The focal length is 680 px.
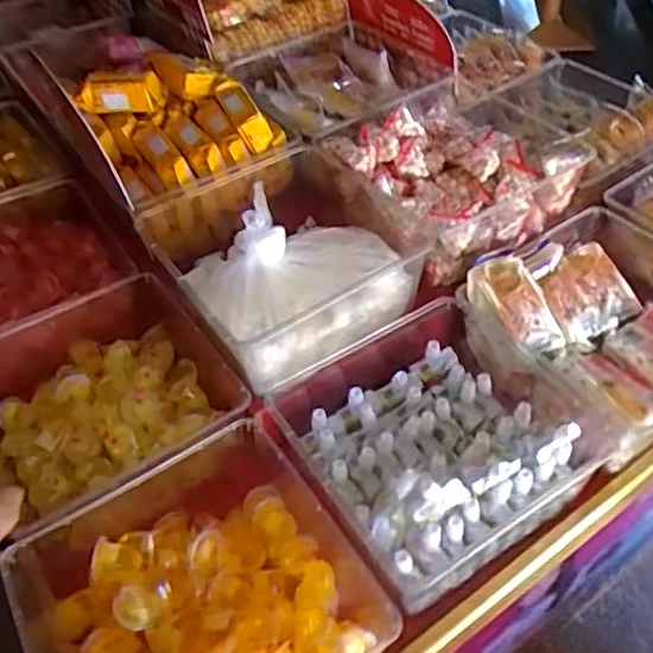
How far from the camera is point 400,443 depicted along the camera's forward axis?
0.860m

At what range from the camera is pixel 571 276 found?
949mm

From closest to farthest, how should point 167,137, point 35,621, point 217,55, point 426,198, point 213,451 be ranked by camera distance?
point 35,621 < point 213,451 < point 426,198 < point 167,137 < point 217,55

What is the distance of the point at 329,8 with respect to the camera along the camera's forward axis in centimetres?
167.8

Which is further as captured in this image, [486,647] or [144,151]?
[144,151]

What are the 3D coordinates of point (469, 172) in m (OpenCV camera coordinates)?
(0.218, -0.234, 1.031)

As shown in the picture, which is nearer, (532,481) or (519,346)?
(532,481)

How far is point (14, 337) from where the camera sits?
1.068 meters

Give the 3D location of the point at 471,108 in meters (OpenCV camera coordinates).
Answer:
(0.293, -0.438, 1.360)

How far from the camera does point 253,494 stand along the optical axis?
31.39 inches

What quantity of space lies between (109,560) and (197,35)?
1300mm

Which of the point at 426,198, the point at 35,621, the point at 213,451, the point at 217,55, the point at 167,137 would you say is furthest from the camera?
the point at 217,55

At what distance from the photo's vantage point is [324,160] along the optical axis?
1094 millimetres

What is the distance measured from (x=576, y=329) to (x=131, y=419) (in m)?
0.608

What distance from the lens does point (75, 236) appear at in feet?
4.183

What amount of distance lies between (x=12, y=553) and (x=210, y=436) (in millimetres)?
243

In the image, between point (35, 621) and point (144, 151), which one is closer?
point (35, 621)

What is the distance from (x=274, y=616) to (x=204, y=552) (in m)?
0.123

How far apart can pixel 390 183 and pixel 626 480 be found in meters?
0.515

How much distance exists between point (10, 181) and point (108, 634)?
1087mm

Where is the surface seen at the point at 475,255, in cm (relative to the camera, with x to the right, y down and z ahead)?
(21.0, -10.0, 95.3)

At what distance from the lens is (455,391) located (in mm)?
898

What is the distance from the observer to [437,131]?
1.183 meters
